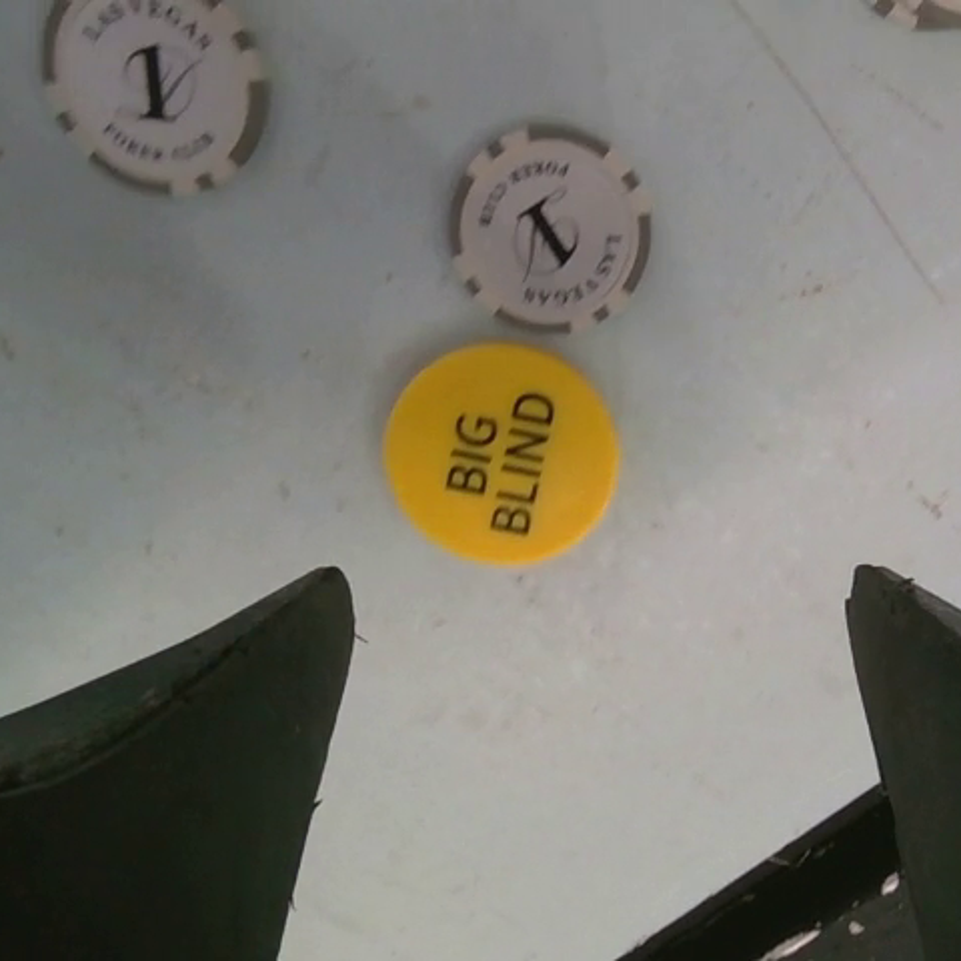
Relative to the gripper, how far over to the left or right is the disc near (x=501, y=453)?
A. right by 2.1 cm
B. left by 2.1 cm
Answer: B. left by 2.1 cm
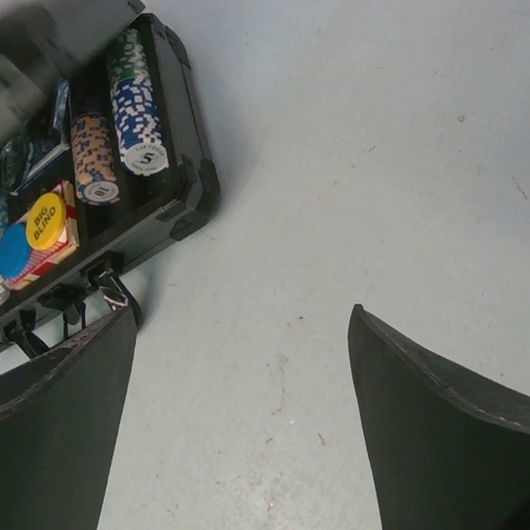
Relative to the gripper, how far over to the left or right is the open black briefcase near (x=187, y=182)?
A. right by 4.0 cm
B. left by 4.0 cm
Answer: B. left by 4.0 cm
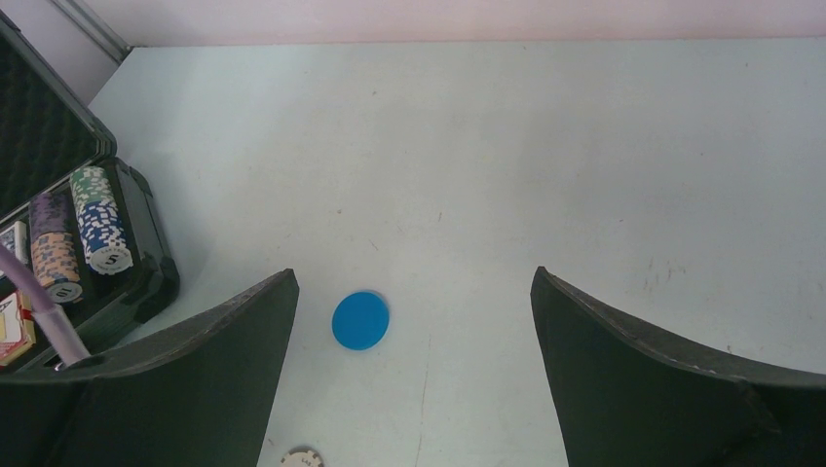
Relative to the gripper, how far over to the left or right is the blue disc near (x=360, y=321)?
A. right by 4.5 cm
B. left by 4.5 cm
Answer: B. left by 4.5 cm
